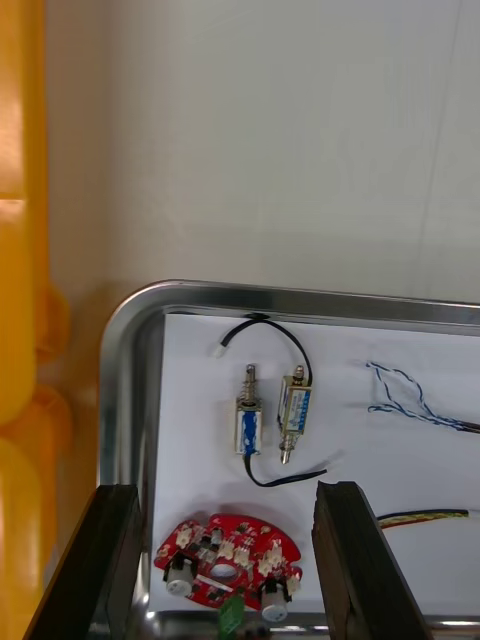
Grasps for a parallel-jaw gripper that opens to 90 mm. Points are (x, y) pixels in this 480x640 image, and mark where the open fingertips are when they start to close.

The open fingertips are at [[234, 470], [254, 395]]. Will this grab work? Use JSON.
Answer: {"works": false, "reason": "slips"}

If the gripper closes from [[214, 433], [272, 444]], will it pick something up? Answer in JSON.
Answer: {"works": true}

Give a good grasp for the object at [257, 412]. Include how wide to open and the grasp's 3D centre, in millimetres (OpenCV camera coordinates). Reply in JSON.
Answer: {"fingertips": [[205, 420], [281, 446]], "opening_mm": 50, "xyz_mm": [8, 74, 237]}

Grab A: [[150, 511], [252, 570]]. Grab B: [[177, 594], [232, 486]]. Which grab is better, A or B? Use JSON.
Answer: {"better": "B", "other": "finger_hits_object"}

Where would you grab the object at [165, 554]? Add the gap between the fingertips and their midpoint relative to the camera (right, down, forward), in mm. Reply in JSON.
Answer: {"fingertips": [[248, 610], [297, 512]], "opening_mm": 81, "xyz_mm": [28, 165, 255]}

